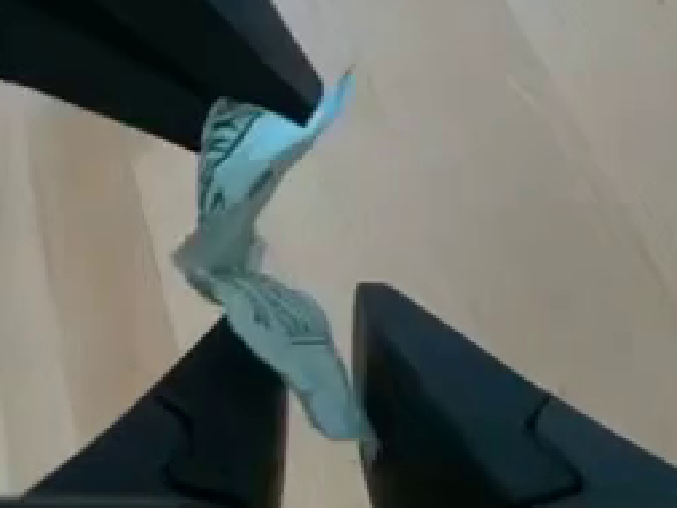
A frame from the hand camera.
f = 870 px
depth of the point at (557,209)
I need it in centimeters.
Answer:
around 24cm
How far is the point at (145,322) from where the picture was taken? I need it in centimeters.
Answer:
around 30cm
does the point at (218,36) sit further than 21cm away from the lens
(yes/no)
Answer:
no
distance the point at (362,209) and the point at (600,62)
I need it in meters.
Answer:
around 0.08m
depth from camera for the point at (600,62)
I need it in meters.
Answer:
around 0.25m
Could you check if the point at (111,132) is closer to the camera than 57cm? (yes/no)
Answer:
yes
